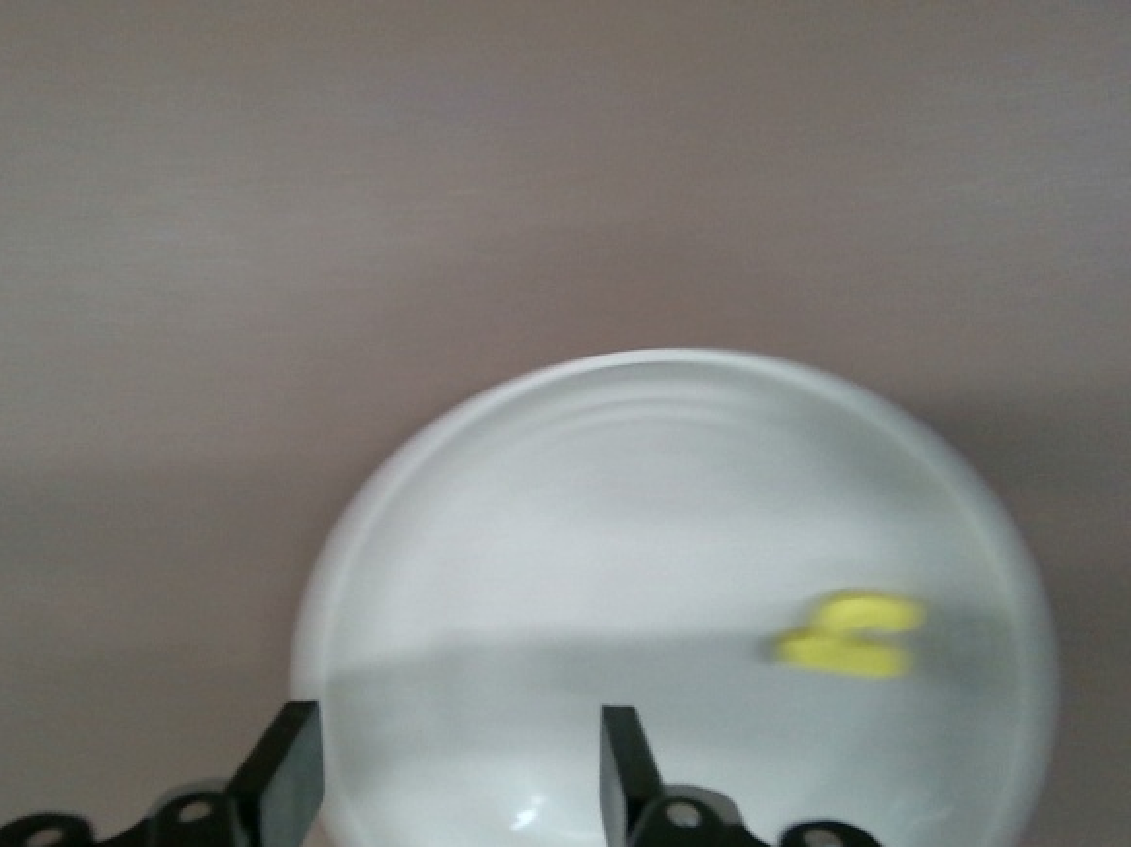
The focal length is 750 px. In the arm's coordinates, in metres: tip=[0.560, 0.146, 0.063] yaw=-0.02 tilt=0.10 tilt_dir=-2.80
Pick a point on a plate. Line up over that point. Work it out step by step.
Plate: at (650, 529)
Going straight down, the gripper lands at: (496, 635)
Offset right in the picture ≈ 0.045 m
Offset up in the picture ≈ 0.033 m
Picture right, in the arm's axes = (cos(yaw), sin(yaw)) = (cos(-0.02), sin(-0.02)) = (1.000, -0.020)
Picture up, in the arm's axes = (-sin(yaw), cos(yaw)) = (0.020, 1.000)
Move = offset right × picture right + offset up × picture up = 0.045 × (1.000, -0.020) + 0.033 × (0.020, 1.000) = (0.046, 0.032) m
Goal = tip + move = (0.560, 0.146) + (0.046, 0.032) = (0.606, 0.178) m
Distance to move = √(0.046² + 0.032²) = 0.056 m
Lined up before the move (within 0.02 m)? 0.056 ≥ 0.02, so no
